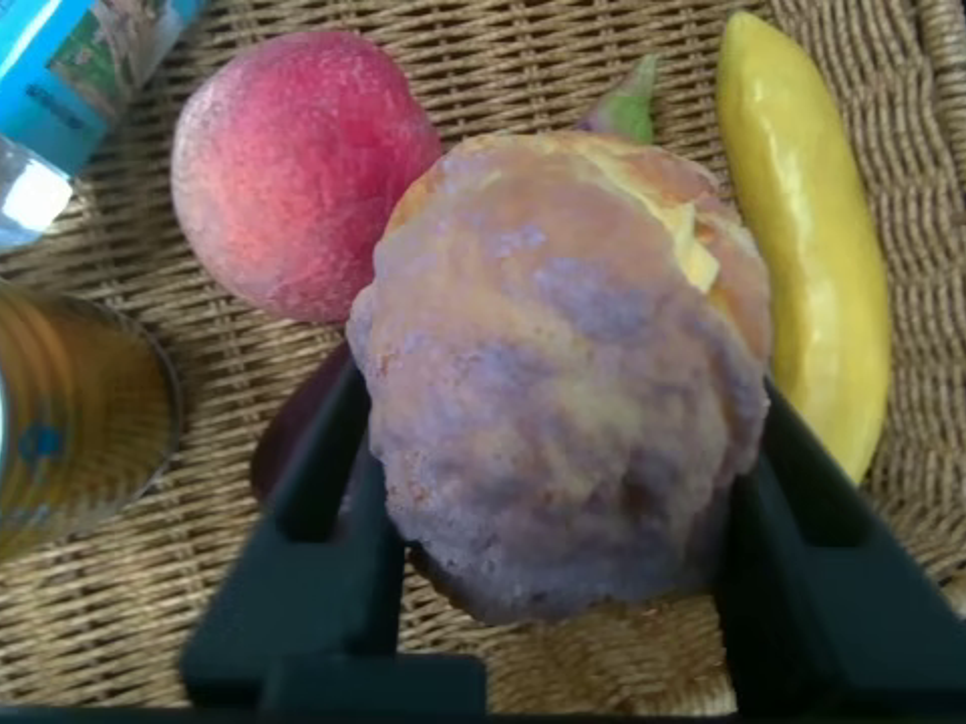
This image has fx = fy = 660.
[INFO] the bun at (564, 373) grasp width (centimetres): 6.5
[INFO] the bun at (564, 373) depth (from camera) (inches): 3.3
